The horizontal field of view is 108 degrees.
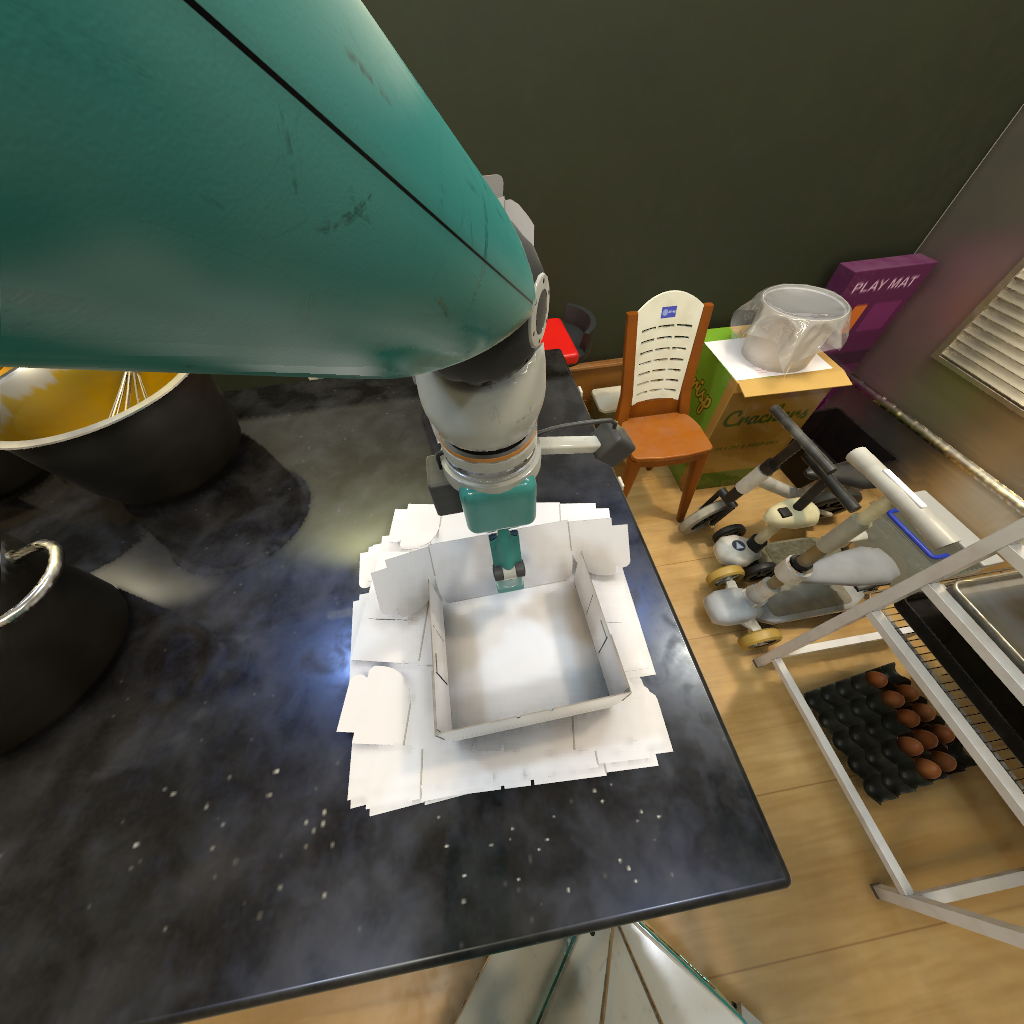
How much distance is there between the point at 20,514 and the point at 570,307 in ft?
3.86

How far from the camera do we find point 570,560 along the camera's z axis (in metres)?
0.39

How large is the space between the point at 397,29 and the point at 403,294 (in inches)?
41.87

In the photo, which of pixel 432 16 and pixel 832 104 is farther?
pixel 832 104

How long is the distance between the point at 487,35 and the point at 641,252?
1.865 ft

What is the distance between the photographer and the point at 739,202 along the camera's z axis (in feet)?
3.25

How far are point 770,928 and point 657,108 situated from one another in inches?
70.73

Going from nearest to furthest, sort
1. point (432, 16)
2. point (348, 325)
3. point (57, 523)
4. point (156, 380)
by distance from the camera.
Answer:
1. point (348, 325)
2. point (57, 523)
3. point (156, 380)
4. point (432, 16)

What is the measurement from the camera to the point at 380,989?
2.459ft

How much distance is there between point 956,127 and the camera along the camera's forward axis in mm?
933

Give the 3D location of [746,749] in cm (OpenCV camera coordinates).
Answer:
(61.3, 62.1, 96.0)

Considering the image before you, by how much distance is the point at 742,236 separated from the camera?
1.06 m

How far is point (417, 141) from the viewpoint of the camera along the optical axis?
6.6 centimetres

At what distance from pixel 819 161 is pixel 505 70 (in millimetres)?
830

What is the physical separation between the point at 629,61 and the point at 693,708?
118.9cm

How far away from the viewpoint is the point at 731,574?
1133 mm

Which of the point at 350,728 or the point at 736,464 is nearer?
the point at 350,728

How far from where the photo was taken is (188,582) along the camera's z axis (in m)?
0.41

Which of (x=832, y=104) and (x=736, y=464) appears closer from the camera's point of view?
(x=832, y=104)

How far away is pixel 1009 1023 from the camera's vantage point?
693mm

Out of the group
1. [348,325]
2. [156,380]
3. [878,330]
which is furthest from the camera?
[878,330]

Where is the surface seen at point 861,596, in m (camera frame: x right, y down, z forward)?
(1.069, 0.258, 1.122)

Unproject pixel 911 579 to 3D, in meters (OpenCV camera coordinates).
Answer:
(0.689, 0.116, 0.633)
